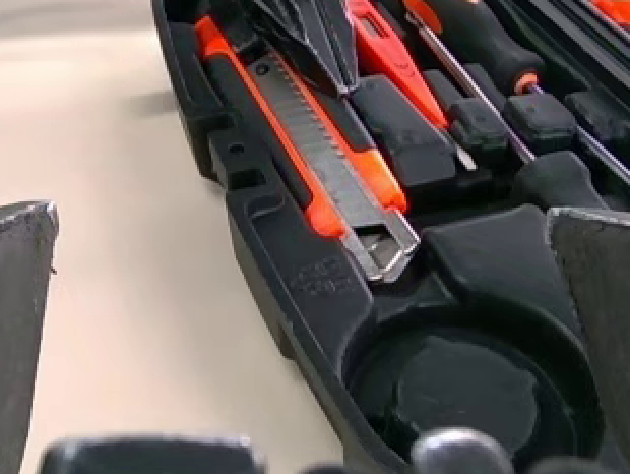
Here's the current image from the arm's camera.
How far is the utility knife seen at x=309, y=139 from me, looking through this camera? 24 cm
From the camera, how far is the surface at x=159, y=275? 22 cm
distance from camera to the surface at x=283, y=171? 24 cm
Estimate the true distance between the surface at x=523, y=157 and the utility knife seen at x=309, y=139. 6 cm
Find the distance between the surface at x=464, y=330 and the camera. 21 cm
Would the surface at x=584, y=190 be more than 12 cm from the camera in this shot? yes
Could you estimate how far the surface at x=76, y=175 is from the camera? 25 cm
What depth does the camera see the surface at x=222, y=96 at? 26 cm
